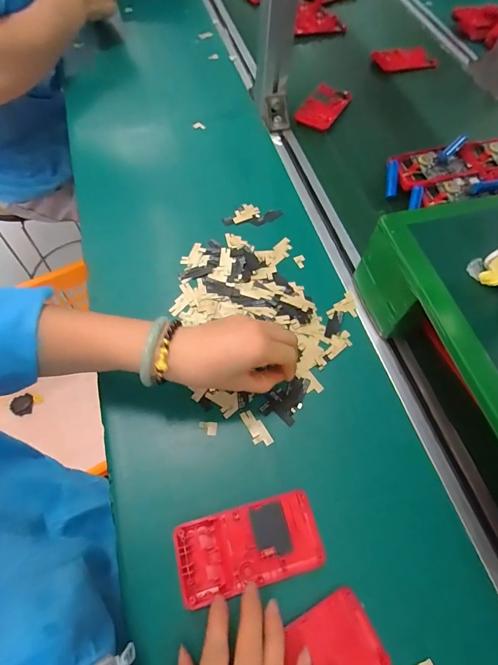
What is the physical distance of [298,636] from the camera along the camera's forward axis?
11.37 inches

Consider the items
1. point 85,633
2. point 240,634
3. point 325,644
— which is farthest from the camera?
point 325,644

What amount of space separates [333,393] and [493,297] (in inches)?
8.01

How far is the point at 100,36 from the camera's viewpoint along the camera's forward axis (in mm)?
701

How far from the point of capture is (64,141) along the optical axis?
766 millimetres

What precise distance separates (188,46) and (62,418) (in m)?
0.986

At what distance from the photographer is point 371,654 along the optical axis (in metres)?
0.288

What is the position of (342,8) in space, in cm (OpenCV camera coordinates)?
(20.3, -70.1, 80.0)

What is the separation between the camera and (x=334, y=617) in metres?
0.299

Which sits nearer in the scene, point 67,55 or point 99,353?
point 99,353

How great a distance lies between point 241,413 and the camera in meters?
0.380

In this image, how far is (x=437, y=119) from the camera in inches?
28.92

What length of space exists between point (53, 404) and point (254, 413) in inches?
36.22

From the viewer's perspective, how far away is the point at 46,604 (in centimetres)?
21.0

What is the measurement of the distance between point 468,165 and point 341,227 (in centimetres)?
20.4

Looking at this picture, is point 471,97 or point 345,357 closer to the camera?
point 345,357

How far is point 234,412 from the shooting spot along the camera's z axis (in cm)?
38.1

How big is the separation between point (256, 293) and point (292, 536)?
0.255 metres

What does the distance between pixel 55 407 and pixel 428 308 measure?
1.071 meters

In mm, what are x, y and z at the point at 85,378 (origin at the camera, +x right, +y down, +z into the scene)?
(-488, 138, 1102)

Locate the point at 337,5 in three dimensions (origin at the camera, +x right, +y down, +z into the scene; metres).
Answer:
(0.189, -0.701, 0.793)

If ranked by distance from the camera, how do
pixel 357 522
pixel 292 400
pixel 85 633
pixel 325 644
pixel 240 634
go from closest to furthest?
pixel 85 633, pixel 240 634, pixel 325 644, pixel 292 400, pixel 357 522

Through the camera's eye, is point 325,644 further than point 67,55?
No
